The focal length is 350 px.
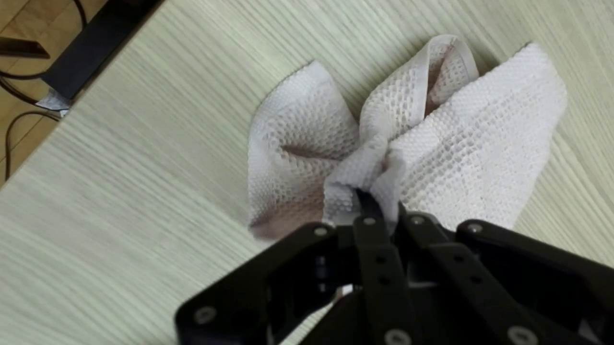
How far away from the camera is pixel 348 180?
6.41 inches

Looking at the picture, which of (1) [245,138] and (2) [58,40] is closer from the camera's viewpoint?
(1) [245,138]

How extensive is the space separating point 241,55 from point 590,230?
0.340 m

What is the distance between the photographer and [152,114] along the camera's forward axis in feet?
0.741

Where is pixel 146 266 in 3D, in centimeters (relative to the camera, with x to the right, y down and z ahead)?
(-11.9, 7.1, 25.4)

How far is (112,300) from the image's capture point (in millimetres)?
256

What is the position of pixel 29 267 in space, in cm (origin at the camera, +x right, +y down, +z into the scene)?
(-19.1, 6.8, 23.9)

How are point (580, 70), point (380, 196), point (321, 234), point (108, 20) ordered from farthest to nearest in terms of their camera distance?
point (108, 20)
point (580, 70)
point (380, 196)
point (321, 234)

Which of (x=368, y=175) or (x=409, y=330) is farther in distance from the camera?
(x=368, y=175)

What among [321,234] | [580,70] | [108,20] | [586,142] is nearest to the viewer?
[321,234]

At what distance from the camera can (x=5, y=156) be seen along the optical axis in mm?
869

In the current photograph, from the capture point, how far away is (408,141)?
19.4cm

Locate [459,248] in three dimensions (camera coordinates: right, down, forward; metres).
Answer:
(0.043, 0.023, 0.101)

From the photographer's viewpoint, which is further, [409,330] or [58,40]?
[58,40]

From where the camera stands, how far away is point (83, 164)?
227mm

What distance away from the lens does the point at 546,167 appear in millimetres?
291

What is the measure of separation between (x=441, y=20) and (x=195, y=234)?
0.228 metres

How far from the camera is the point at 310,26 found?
0.228m

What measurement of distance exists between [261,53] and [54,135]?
0.139 m

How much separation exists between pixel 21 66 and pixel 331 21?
0.921m

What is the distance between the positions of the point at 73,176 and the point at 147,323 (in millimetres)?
123

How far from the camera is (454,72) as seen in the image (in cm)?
21.5

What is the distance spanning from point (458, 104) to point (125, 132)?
20.6 cm
